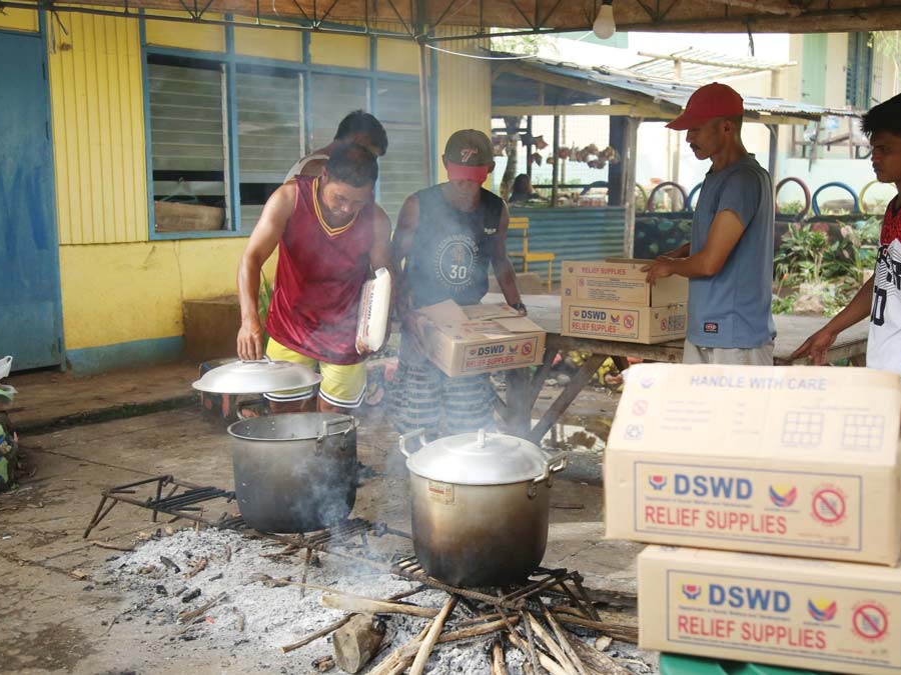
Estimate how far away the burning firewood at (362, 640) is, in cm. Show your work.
Opposite edges: (355, 614), (355, 674)
Actual span ≈ 21.2 cm
Span in the image = 674 - 614 = 60 px
Focal length ≈ 990 px
Depth = focal length × actual span / span in the image = 990 × 21.2 / 60 = 349.8 cm
